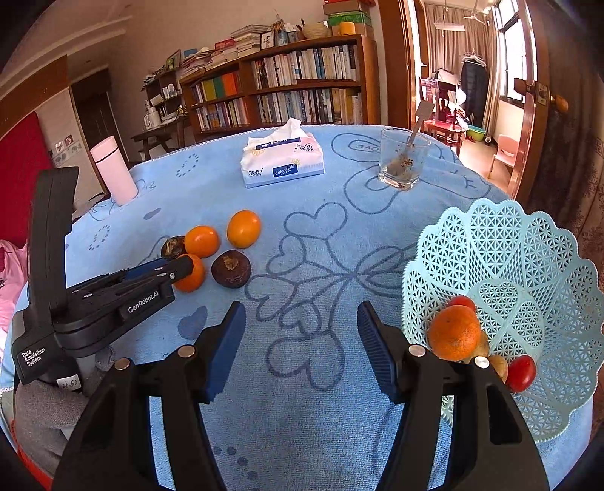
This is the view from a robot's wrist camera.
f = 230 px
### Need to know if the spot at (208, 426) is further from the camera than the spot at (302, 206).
nope

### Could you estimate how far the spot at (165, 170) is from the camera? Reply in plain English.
Maybe 466 millimetres.

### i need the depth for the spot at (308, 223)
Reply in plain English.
267 millimetres, roughly.

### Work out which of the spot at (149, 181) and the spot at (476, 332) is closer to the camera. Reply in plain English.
The spot at (476, 332), I think.

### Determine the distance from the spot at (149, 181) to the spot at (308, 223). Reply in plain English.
Around 445 millimetres.

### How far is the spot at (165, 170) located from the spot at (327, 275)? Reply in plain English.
475 millimetres

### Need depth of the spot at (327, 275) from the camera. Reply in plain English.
It's 214 millimetres away.

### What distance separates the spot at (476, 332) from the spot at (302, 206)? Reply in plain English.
Looks like 237 millimetres.

